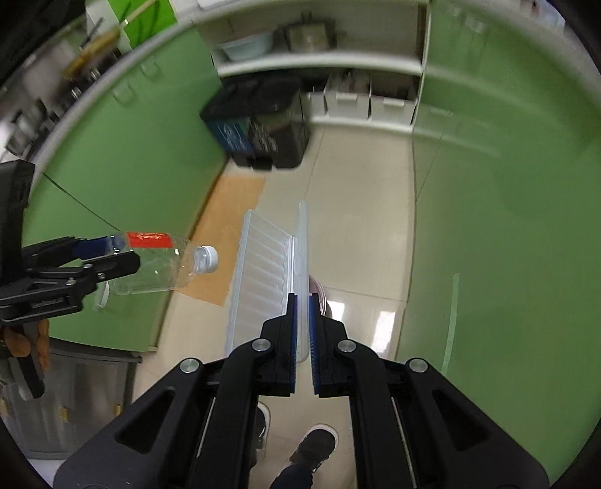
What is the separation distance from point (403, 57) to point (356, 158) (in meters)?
0.556

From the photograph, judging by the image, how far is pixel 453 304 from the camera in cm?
33.2

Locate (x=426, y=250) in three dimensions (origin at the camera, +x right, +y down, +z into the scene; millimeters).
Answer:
(361, 20, 597)

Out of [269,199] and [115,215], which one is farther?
[269,199]

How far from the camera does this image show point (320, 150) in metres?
1.068

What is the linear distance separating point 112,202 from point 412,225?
107.8cm

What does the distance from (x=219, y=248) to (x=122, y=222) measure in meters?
0.436

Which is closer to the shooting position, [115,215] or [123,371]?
[115,215]

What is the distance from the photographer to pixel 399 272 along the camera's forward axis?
77.5cm

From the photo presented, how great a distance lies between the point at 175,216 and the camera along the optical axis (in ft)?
2.824

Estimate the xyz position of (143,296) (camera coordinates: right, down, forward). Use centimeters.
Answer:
(-61.0, 20.6, 73.2)

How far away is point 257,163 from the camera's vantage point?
3.492ft

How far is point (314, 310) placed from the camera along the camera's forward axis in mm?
103

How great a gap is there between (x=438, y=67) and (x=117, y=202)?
107.6 centimetres

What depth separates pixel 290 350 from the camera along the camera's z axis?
0.077 meters

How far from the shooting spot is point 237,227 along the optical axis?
3.196ft

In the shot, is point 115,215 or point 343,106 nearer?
point 115,215
